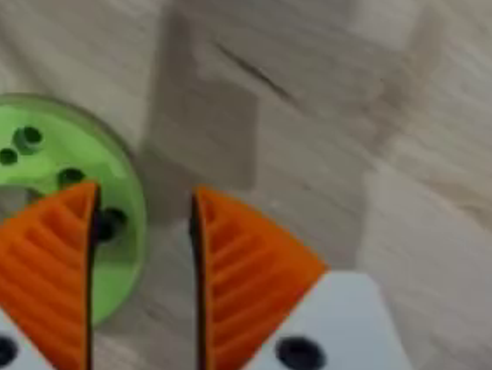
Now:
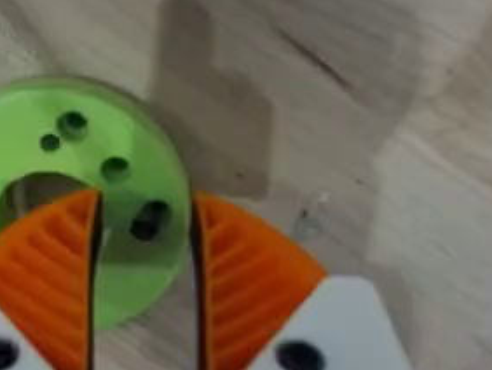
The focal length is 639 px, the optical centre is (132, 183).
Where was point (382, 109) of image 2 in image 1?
[322, 117]
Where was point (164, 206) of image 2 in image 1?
[120, 213]
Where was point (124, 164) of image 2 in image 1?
[80, 175]
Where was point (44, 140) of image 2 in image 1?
[2, 154]
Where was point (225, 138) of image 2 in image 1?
[177, 150]
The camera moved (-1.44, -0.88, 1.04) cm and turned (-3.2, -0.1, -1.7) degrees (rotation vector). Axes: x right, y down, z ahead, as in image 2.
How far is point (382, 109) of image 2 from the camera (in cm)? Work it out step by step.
Same point in image 1: (322, 117)
Lens distortion: small
Corrected for the turn = (322, 117) rotated by (3.2, 0.1, 1.7) degrees = (327, 86)
Shift in x = 327 − 382 = -55 px
Pixels from centre = 327 − 132 = 195 px
Depth = (focal length × move right − pixels from centre × move ahead) / shift = (639 × (-1.44) − 195 × 1.04) / (-55) = (-920.16 − 202.8) / (-55) = -1122.96 / (-55) = 20.4 cm
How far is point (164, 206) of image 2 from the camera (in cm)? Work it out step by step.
Same point in image 1: (120, 213)
Lens distortion: small
Corrected for the turn = (120, 213) rotated by (3.2, 0.1, 1.7) degrees = (121, 177)
Shift in x = 121 − 164 = -43 px
Pixels from centre = 121 − 132 = -11 px
Depth = (focal length × move right − pixels from centre × move ahead) / shift = (639 × (-1.44) − (-11) × 1.04) / (-43) = (-920.16 − (-11.44)) / (-43) = -908.72 / (-43) = 21.1 cm
